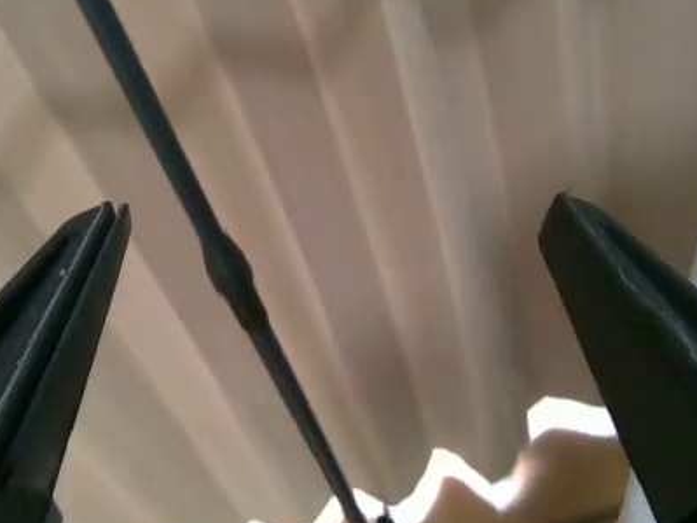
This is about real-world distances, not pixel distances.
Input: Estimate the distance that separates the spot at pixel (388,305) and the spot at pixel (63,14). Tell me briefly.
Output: They're about 487 millimetres apart.
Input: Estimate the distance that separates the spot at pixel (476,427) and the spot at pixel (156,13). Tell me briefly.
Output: They're about 752 millimetres apart.
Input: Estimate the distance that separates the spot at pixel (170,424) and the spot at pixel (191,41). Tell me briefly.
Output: They're about 554 millimetres apart.
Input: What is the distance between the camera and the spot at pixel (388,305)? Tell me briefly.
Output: 739 millimetres, roughly.
